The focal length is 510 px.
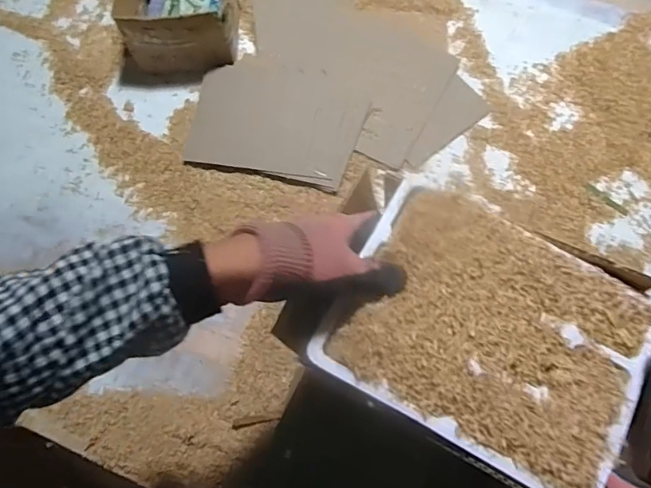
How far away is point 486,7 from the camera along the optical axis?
91.0cm

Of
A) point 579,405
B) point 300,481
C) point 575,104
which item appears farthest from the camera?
point 575,104

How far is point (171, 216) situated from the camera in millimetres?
774

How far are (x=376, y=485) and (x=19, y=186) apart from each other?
0.694 meters

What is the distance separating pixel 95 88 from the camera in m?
0.866

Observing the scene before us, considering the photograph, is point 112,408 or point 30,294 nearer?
point 30,294

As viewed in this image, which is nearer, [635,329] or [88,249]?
[88,249]

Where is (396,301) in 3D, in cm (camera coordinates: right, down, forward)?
(5.6, 4.5, 40.8)

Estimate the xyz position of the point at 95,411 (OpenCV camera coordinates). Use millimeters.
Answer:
(-305, 221, 669)

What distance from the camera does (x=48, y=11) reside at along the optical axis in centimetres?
93.7

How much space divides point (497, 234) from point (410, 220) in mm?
73

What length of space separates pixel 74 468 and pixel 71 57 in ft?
2.248

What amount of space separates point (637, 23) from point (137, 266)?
97.2 centimetres

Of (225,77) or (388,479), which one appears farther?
(225,77)

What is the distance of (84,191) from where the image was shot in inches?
31.54

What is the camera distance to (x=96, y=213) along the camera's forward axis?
0.789 m

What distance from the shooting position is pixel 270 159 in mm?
796

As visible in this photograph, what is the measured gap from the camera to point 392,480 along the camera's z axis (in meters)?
0.591

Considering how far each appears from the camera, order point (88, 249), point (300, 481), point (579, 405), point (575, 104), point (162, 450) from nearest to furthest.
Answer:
1. point (88, 249)
2. point (579, 405)
3. point (300, 481)
4. point (162, 450)
5. point (575, 104)

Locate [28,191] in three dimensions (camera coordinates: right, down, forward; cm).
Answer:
(-47.6, -8.4, 79.4)

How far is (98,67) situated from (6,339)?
2.437 ft

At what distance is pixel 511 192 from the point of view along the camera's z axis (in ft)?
2.575

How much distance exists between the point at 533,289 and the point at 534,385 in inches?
2.97
